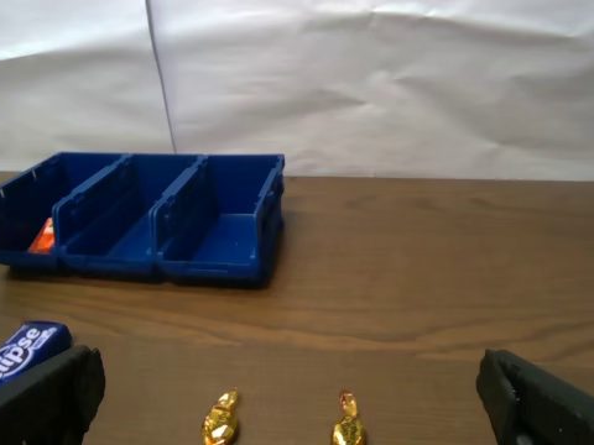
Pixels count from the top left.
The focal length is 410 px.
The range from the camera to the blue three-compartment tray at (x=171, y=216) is 15 in.
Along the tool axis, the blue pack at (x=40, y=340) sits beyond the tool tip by 6 in.
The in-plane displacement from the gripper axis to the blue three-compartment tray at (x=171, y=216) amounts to 5 in left and 4 in down.
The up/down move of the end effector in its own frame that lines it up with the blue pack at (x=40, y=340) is 6 in down.
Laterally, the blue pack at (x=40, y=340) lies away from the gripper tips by 8 in left.
